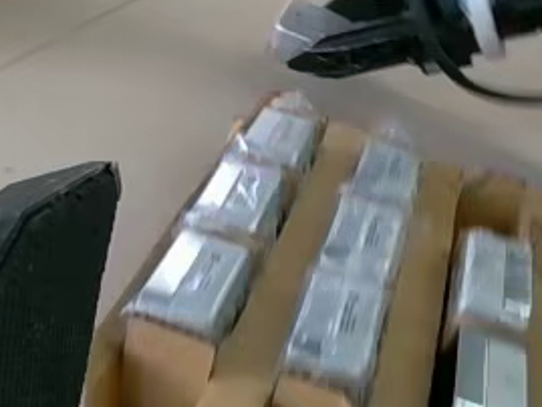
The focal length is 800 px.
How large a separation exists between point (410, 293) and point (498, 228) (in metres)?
0.073

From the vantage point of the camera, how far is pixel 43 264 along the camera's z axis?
3.13 inches

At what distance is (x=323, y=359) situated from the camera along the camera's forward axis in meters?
0.218

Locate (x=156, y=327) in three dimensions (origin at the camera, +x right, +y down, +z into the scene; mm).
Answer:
(-30, 33, 220)

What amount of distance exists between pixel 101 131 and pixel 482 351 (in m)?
0.211

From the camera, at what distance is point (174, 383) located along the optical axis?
0.229 m

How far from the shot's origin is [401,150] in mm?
312

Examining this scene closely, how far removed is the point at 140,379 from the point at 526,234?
0.159 m

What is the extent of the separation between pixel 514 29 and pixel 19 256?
13.75 inches

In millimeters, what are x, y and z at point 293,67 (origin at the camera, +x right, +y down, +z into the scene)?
(13, -72, 419)

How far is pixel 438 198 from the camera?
316 millimetres

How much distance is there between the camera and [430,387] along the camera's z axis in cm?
23.5

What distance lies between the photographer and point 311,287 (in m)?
0.242

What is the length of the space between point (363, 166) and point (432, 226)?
3.5 centimetres

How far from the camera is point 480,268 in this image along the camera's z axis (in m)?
0.258

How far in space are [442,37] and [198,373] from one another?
0.230 m

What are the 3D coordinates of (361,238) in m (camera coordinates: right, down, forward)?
(0.030, 0.011, 0.262)

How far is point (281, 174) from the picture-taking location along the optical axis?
285 mm
